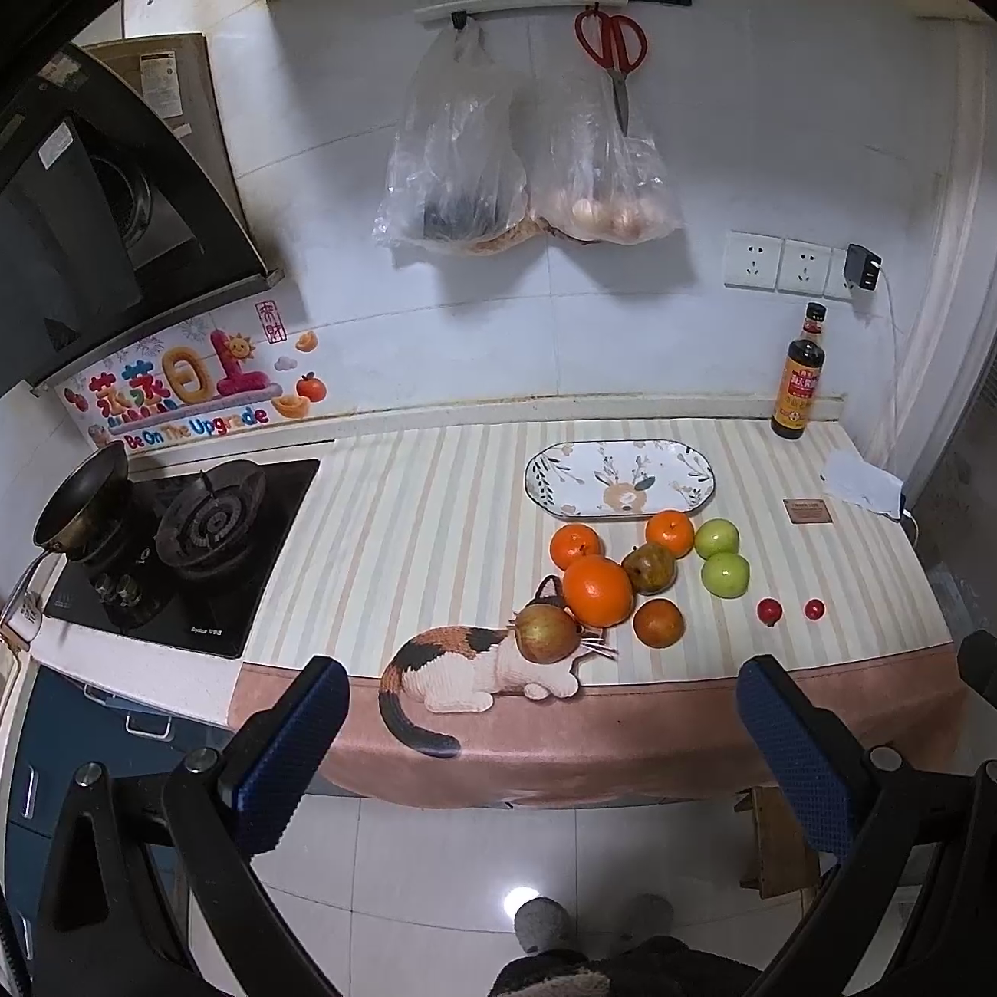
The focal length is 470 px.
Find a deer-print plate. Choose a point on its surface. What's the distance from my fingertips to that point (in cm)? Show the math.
Where the fingertips would meet: pixel (539, 643), depth ≈ 13.1 cm
Deer-print plate: pixel (591, 479), depth ≈ 72.1 cm
Ahead = object depth − fingertip depth = 72.1 − 13.1 = 59.0 cm
Right of the fingertips ≈ 7.9 cm
Down from the fingertips ≈ -9.8 cm
Distance = √(ahead² + right² + down²) = √(59.0² + 7.9² + (-9.8)²) = 60.3 cm
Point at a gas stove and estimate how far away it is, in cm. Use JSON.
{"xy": [178, 569], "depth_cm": 66.2}
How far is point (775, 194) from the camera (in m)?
0.504
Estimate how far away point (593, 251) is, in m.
0.610
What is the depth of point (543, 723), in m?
0.486
